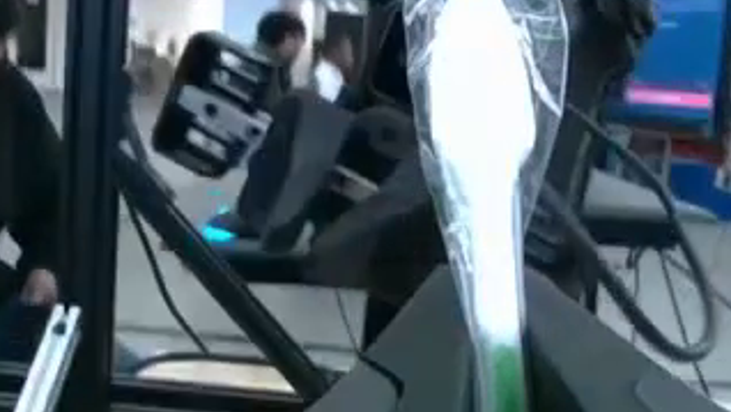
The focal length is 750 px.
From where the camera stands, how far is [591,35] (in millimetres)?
547

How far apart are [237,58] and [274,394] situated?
0.416 meters

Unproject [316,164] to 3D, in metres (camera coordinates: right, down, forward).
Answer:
(-0.017, -0.015, 0.268)

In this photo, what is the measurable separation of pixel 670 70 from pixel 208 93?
2.517 ft

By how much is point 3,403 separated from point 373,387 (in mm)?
633

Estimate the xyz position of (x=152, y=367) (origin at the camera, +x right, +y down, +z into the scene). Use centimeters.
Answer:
(-19.8, 15.0, 72.0)

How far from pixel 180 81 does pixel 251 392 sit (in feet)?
1.337

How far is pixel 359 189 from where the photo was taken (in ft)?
0.965

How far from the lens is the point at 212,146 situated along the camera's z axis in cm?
32.1

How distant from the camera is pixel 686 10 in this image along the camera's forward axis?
2.930ft

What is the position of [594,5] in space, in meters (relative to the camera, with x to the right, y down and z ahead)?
(0.169, -0.148, 0.533)

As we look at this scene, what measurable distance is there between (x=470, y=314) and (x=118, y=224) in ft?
1.787

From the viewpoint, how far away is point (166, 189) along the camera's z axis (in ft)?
1.908

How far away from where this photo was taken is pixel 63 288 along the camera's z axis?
593 millimetres

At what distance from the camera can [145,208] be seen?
1.897 ft

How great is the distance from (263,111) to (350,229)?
0.098m

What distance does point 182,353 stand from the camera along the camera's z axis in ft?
2.419

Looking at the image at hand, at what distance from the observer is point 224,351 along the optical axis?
76.0 centimetres
